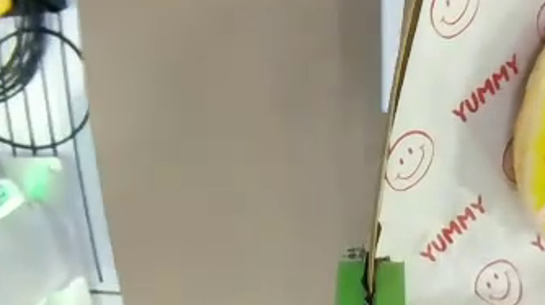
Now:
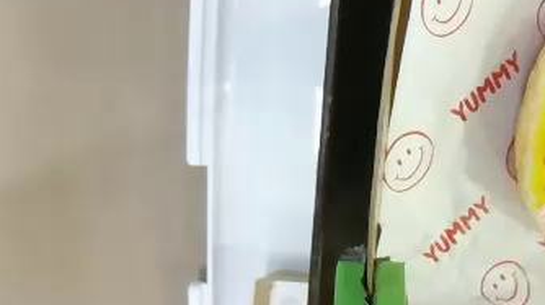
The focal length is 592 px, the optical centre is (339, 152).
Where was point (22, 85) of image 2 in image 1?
[176, 58]
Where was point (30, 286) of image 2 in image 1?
[188, 266]
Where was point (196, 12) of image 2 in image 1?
out of view
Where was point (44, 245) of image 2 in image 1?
[207, 220]
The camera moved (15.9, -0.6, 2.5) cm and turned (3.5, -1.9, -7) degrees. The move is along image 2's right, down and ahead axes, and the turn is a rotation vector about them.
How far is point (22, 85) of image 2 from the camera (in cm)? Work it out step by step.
Match in image 1: (176, 58)
Lens distortion: too large to triangulate
Estimated depth ≈ 44.8 cm
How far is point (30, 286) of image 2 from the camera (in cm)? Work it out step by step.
Match in image 1: (188, 266)
Lens distortion: too large to triangulate
Estimated depth ≈ 50.1 cm
